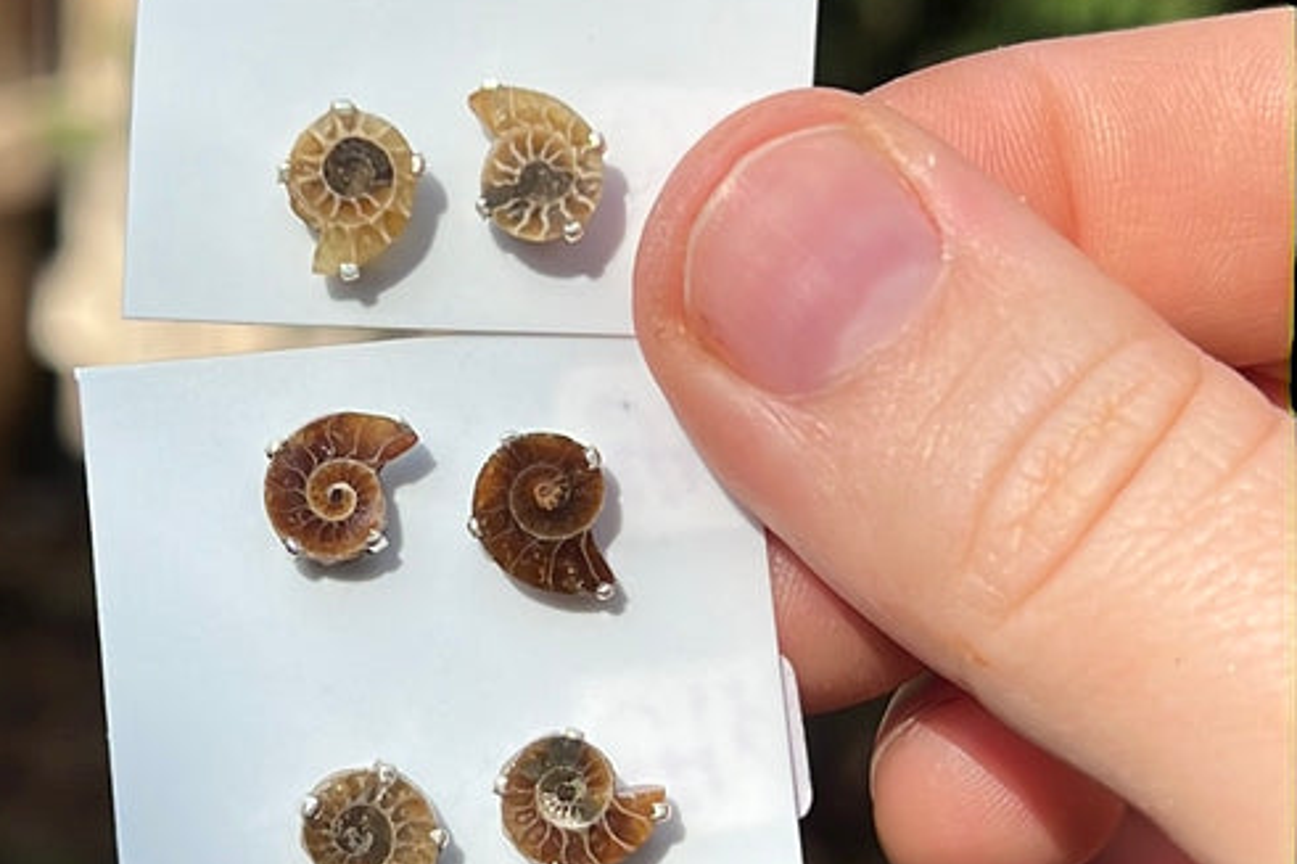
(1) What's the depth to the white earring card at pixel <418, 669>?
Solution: Estimated at 14.7 cm.
